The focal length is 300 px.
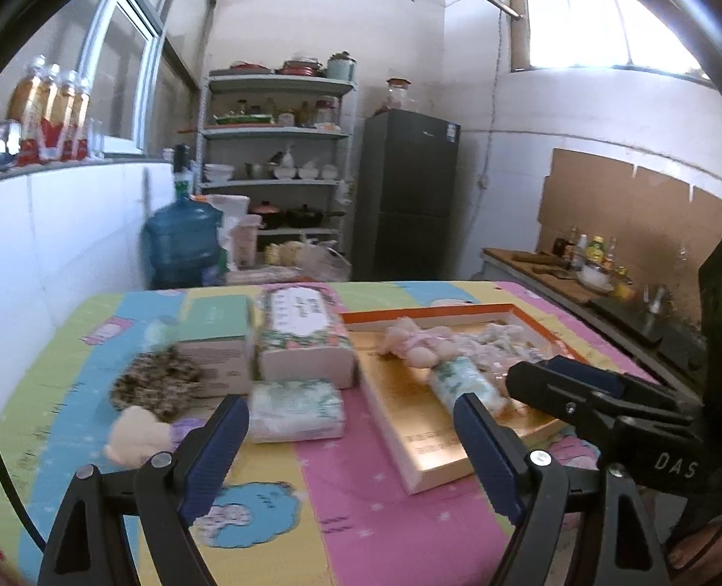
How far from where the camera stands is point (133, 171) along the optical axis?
64.2 cm

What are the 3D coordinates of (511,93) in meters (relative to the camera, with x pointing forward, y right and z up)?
(1.503, 1.012, 1.364)

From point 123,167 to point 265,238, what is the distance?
4.445 ft

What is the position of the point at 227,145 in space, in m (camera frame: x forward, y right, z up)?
(1.782, -0.926, 1.060)

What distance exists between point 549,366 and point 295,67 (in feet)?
6.980

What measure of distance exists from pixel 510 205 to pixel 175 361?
6.517ft

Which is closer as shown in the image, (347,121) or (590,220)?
(590,220)

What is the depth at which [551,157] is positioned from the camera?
1.359 metres

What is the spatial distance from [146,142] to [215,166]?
814 mm

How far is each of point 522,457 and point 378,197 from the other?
1938 mm

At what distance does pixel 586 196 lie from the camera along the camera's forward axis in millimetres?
1176

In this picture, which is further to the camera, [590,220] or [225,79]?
[225,79]

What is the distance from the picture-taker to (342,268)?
111.7 cm

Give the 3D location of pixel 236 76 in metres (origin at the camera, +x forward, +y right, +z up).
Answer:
(1.386, -0.752, 1.373)

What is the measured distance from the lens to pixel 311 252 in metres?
1.157

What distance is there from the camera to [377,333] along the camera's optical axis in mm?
375

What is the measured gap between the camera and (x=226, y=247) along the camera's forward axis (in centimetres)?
122.8

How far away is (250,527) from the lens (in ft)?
0.459

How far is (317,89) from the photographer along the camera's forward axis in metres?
1.752

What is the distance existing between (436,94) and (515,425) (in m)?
2.748

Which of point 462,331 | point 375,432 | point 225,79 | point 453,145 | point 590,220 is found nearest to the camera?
point 375,432

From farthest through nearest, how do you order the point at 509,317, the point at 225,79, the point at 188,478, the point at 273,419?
the point at 225,79 > the point at 509,317 > the point at 273,419 > the point at 188,478

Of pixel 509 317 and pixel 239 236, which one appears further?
pixel 239 236
